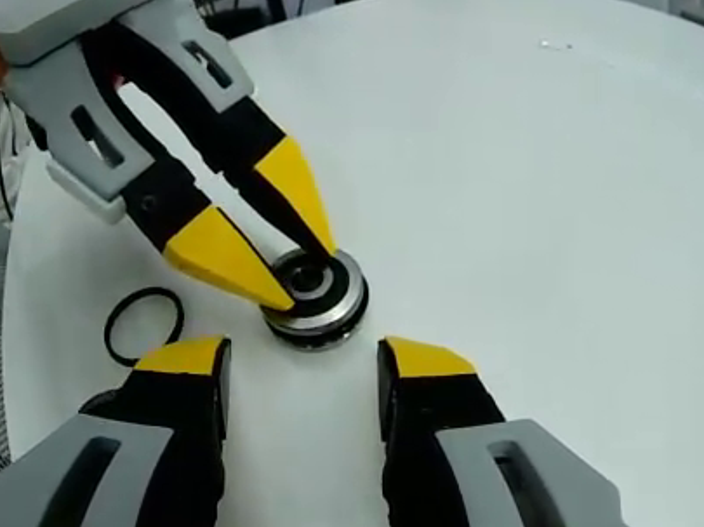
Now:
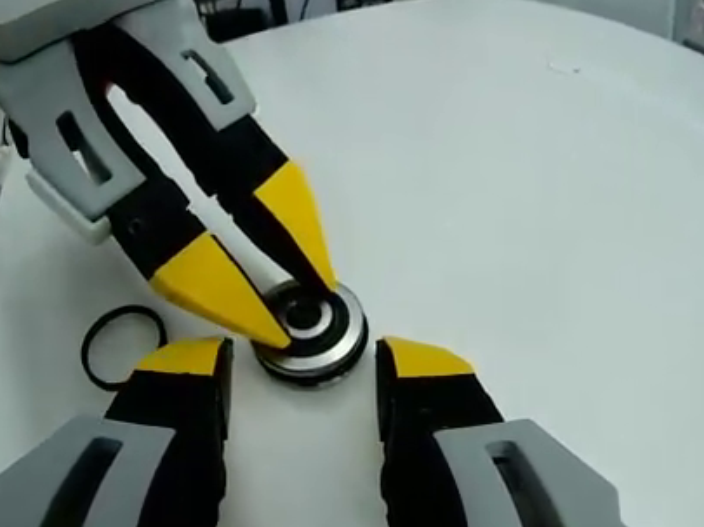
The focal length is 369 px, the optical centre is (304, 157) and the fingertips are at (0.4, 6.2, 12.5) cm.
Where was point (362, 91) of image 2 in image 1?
[359, 79]
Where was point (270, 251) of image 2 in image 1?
[273, 220]
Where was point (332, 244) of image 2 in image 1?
[332, 214]
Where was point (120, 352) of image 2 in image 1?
[141, 332]
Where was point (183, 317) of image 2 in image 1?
[194, 287]
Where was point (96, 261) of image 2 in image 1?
[114, 248]
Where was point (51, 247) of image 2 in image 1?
[71, 242]
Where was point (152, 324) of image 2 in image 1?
[169, 304]
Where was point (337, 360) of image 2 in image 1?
[339, 318]
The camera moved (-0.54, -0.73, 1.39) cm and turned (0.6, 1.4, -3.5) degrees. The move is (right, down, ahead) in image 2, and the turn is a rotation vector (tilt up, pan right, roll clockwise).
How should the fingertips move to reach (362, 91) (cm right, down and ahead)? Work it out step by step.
Match in image 1: (359, 79)
Lens distortion: small
With the camera's turn undone = (359, 79) rotated by (-0.6, -1.4, 3.5) degrees = (354, 86)
Disparity in x = 354 - 362 = -8 px, too small to triangulate
Depth ≈ 34.2 cm
Right of the camera ≈ 5.4 cm
Down from the camera ≈ -6.3 cm
From the fingertips = (right, down, depth) - fingertips = (5.4, -6.3, 34.2) - (0.4, 6.2, 12.5) = (5.0, -12.5, 21.7) cm
Is that point where the fingertips would close? no
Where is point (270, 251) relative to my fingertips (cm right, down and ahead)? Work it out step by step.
Match in image 1: (273, 220)
Lens distortion: small
With the camera's turn undone = (273, 220) rotated by (-0.6, -1.4, 3.5) degrees = (260, 222)
Disparity in y = 222 - 251 = -29 px
Pixels from centre = 222 - 157 = 65 px
Depth = (focal length · move down - pixels from centre · move ahead) / disparity = (369 · (-0.73) - 65 · 1.39) / (-29) = (-269.37 - 90.35) / (-29) = -359.72 / (-29) = 12.4 cm
Right of the camera = (x - centre x) · depth / focal length = (270 - 304) · 12.4 / 369 = -1.1 cm
Down from the camera = (y - centre y) · depth / focal length = (251 - 157) · 12.4 / 369 = 3.2 cm
From the fingertips = (right, down, depth) - fingertips = (-1.1, 3.2, 12.4) - (0.4, 6.2, 12.5) = (-1.5, -3.0, -0.1) cm
Is that point where the fingertips would close? no
